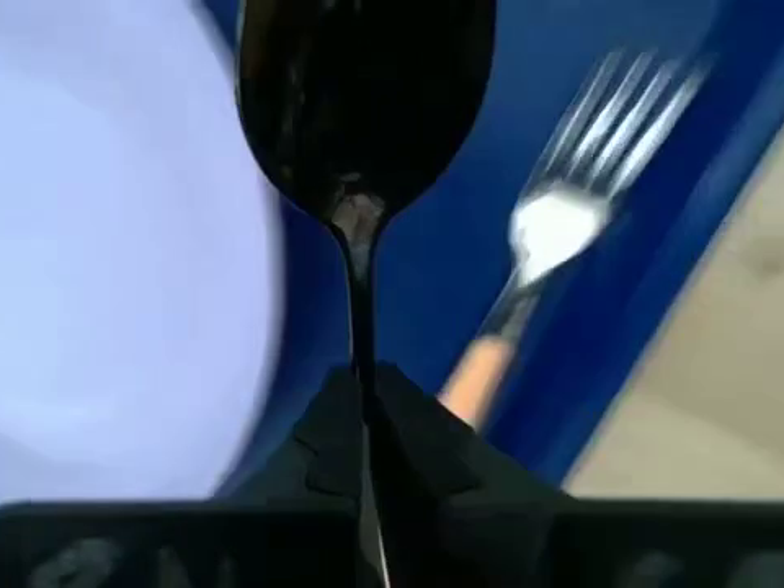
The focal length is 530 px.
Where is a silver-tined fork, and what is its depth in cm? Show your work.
Position in the image: (632, 100)
Edges: (443, 390), (653, 67)
Apparent size = sqrt((653 - 443)^2 + (390 - 67)^2) = 385 px
Actual size: about 11.6 cm
Distance = focal length * actual size / apparent size = 530 * 11.6 / 385 = 16.0 cm
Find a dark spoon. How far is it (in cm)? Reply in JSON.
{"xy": [363, 71], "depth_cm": 9.0}
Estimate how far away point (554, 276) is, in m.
0.17
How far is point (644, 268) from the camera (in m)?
0.15
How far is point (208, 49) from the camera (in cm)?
17.3
